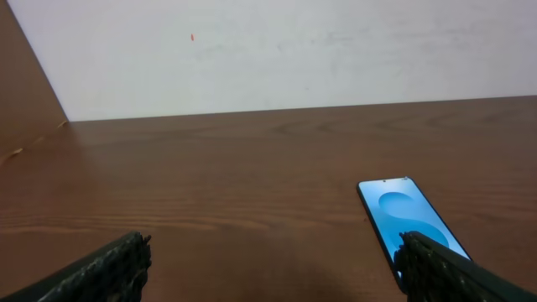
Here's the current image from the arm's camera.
what depth is the phone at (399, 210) at
Answer in mm.
314
For the next grasp on the phone, shift left or shift right?
right
